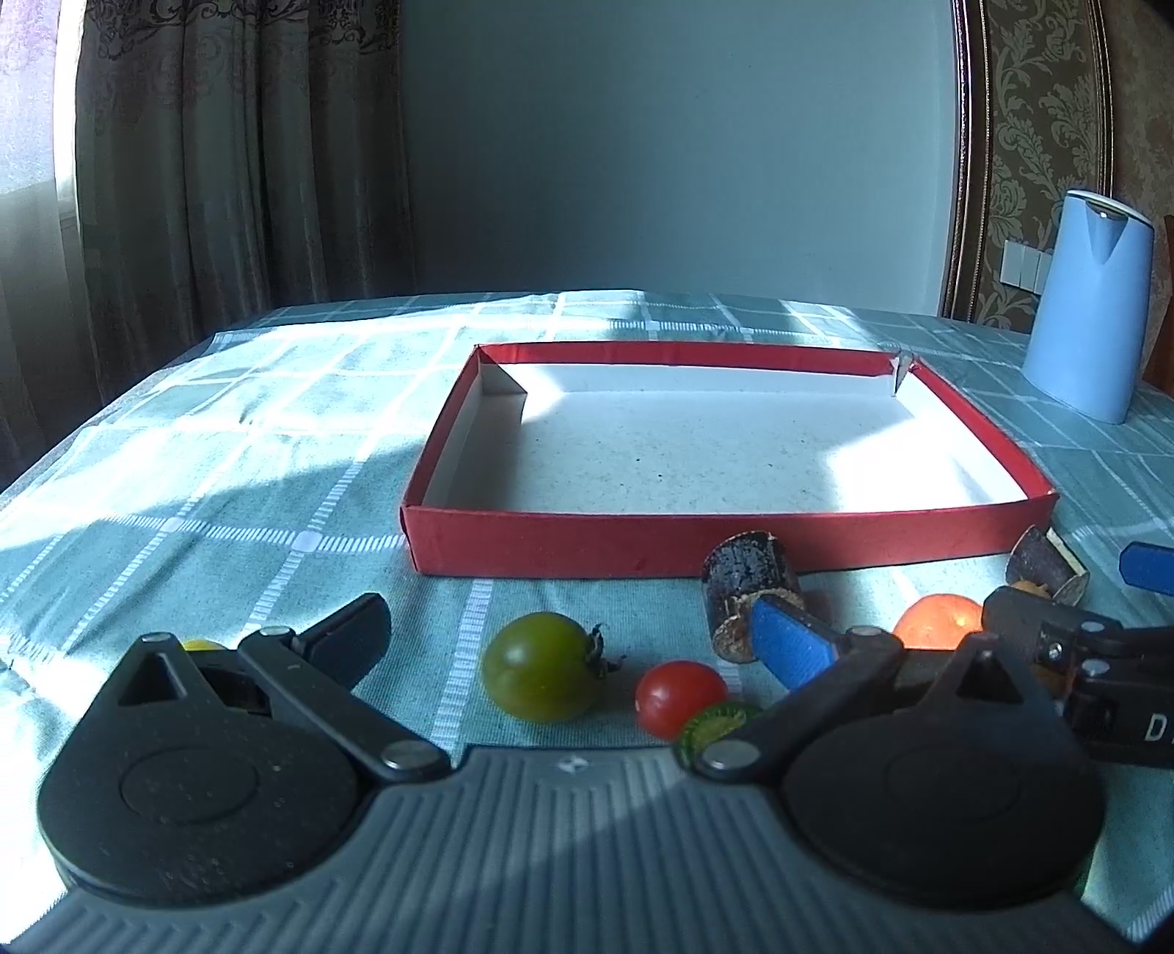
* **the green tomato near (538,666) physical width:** 4 centimetres
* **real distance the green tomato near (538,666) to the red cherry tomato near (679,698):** 4 centimetres
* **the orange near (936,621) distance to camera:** 15 centimetres
